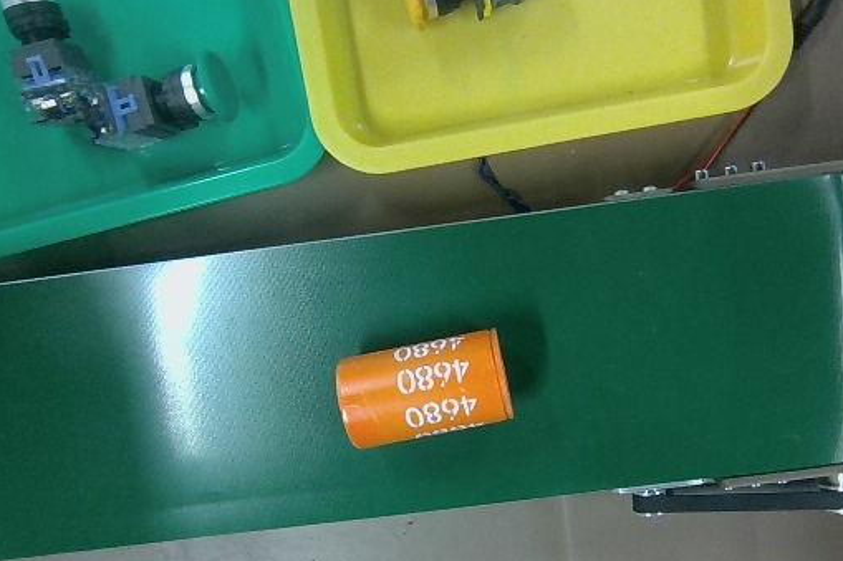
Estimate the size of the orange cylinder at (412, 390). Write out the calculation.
True span ≈ 8.1 cm
Edges: (340, 405), (505, 373)
Apparent span = √((505 - 340)² + (405 - 373)²) = 168 px
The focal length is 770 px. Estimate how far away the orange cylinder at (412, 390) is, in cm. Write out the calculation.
Depth = focal length · true span / apparent span = 770 · 8.1 / 168 = 37.1 cm
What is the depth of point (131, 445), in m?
0.407
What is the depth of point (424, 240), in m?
0.389
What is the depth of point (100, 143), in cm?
42.6
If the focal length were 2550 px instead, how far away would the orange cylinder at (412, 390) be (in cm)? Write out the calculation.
Depth = focal length · true span / apparent span = 2550 · 8.1 / 168 = 122.9 cm
